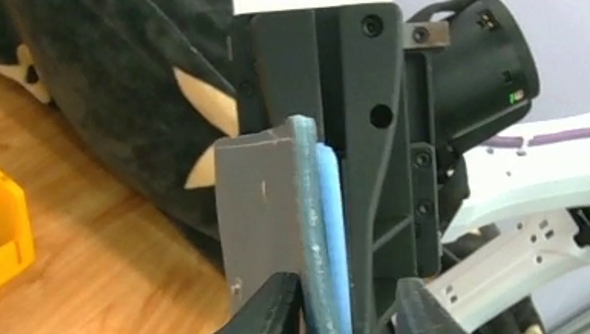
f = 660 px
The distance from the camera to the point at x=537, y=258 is 20.8 inches.
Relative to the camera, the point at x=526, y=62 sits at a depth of 11.8 inches.
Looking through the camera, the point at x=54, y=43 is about 22.8 inches away.
